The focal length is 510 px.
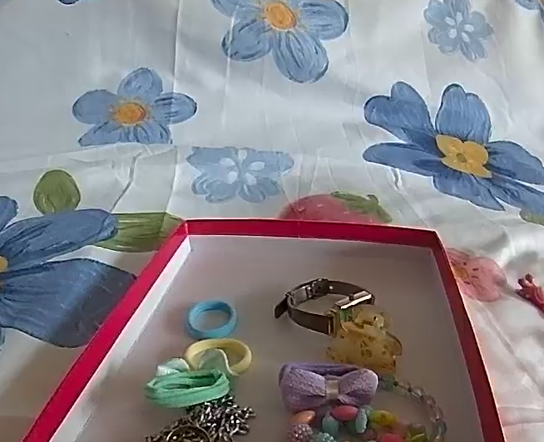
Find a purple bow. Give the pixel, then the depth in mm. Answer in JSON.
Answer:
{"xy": [326, 384], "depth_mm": 246}

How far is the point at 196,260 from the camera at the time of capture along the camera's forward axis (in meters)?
0.414

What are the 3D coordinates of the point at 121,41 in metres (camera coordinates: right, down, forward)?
(-0.173, -0.238, 0.610)

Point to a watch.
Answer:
(313, 301)

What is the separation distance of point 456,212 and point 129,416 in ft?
1.290

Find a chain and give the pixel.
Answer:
[195, 435]

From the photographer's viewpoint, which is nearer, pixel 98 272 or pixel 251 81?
pixel 98 272

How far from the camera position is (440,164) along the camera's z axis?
2.125 feet

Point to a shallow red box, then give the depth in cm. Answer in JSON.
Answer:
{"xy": [58, 424], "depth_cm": 22.1}

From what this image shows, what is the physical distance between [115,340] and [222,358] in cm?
7.1

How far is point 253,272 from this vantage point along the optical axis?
1.295 ft

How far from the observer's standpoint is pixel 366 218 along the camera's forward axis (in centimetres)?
48.3

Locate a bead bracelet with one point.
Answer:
(358, 440)

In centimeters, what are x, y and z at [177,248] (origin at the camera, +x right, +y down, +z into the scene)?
(-7.7, 2.3, 41.6)

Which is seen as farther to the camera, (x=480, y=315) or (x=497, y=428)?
(x=480, y=315)

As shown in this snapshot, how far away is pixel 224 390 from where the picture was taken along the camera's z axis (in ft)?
0.829

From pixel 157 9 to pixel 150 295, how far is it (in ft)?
1.366

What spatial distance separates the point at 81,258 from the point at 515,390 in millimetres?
325

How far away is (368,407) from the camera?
243mm

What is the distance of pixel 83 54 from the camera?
23.86 inches

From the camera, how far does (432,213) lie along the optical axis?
1.642ft

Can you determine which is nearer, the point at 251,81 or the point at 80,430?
the point at 80,430
